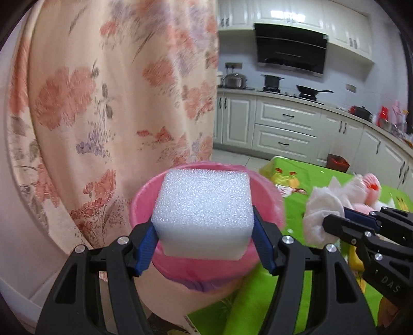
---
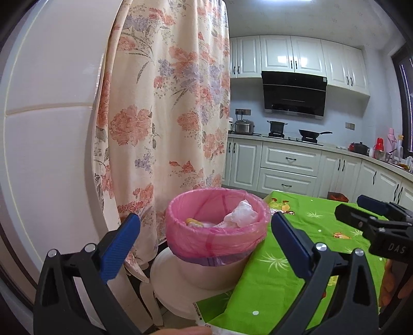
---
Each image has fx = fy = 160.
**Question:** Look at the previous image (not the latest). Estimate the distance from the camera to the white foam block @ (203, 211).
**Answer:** Approximately 10.0 cm.

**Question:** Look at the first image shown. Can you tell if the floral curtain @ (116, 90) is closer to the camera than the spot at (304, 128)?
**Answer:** Yes

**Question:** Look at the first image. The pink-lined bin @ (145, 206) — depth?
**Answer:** The pink-lined bin @ (145, 206) sits about 26.4 cm away.

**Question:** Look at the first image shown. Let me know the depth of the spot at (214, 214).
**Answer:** Roughly 9.9 cm.

